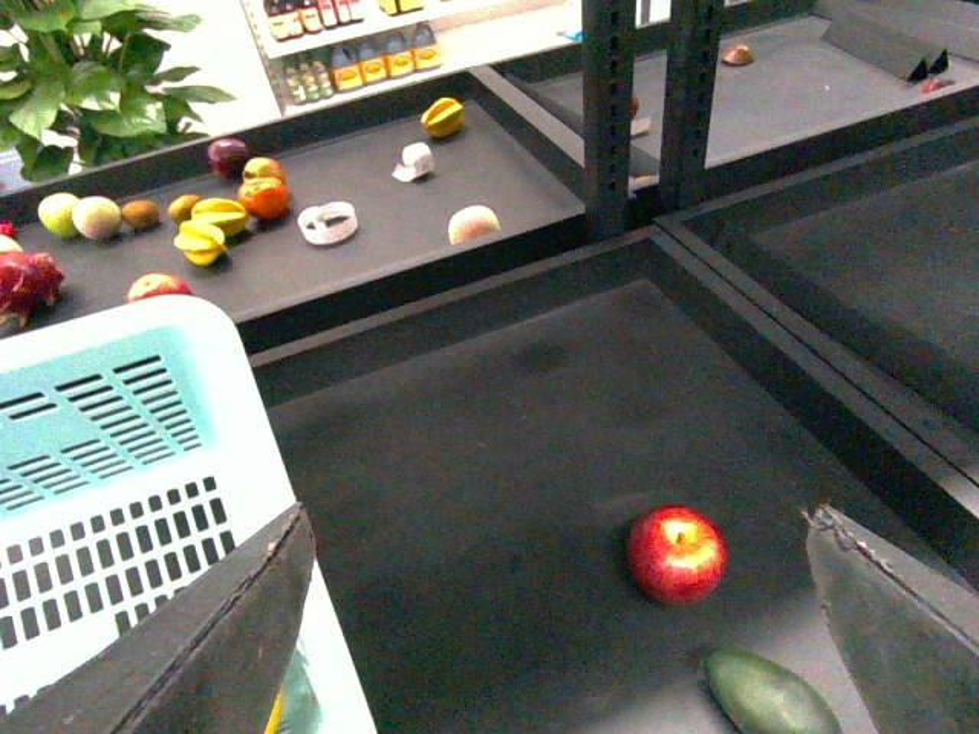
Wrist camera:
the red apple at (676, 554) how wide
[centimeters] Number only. 8.2
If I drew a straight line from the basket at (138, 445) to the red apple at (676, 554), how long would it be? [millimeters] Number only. 409
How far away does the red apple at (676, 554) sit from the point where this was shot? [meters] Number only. 0.494
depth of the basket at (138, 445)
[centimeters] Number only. 40.2
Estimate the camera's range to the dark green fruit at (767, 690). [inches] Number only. 17.0
